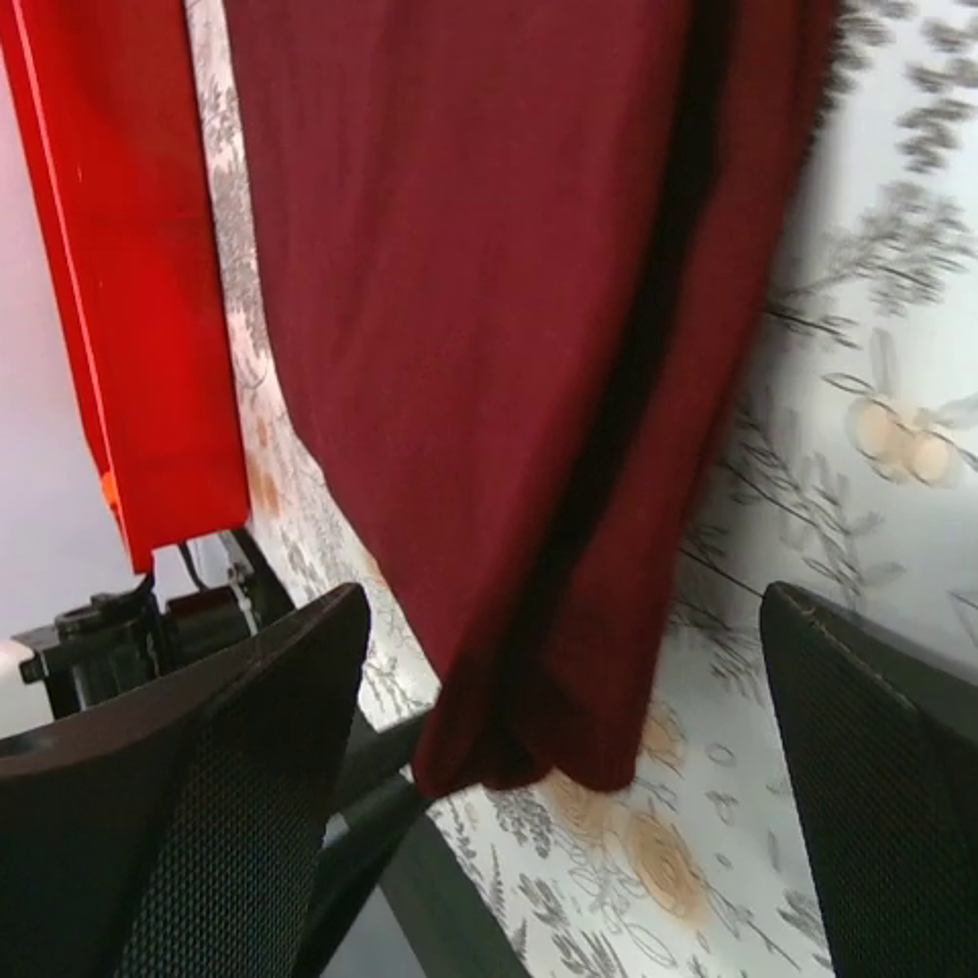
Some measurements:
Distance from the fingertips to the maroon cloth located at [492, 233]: 3.0 inches.
